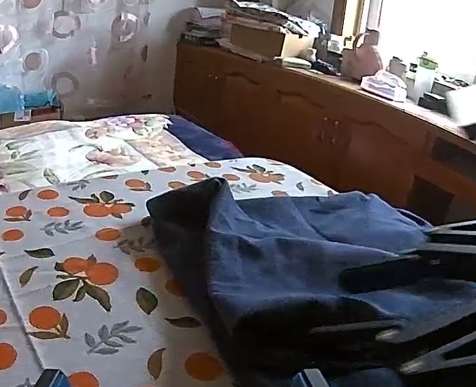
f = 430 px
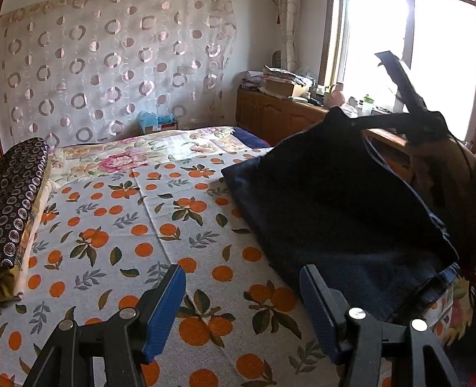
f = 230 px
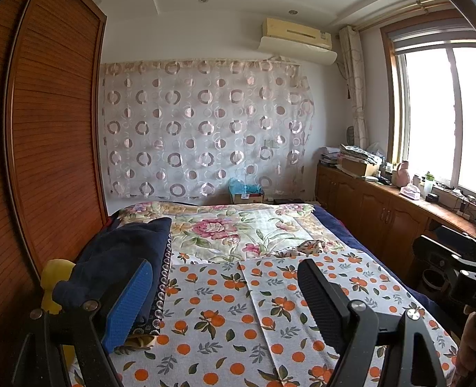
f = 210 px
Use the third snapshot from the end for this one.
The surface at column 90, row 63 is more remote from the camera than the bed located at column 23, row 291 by 1.76 m.
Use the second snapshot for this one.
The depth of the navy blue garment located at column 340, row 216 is 0.28 m.
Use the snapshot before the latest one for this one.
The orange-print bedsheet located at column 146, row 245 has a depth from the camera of 0.24 m.
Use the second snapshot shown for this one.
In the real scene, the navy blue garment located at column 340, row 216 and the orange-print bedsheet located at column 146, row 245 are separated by 0.24 m, point to point.
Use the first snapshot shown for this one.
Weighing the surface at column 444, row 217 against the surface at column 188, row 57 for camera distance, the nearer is the surface at column 444, row 217.
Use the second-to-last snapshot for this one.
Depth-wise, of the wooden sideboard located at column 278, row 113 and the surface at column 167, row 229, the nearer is the surface at column 167, row 229.
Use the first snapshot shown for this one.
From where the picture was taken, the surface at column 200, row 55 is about 2.17 m away.
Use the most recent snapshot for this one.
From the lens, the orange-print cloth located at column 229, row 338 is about 0.28 m away.
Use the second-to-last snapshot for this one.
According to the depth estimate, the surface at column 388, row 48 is 1.27 m from the camera.
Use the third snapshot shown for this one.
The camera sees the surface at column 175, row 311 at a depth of 0.33 m.
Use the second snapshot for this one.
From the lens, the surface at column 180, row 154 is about 1.07 m away.
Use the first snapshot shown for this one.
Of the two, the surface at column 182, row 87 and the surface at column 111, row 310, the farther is the surface at column 182, row 87.
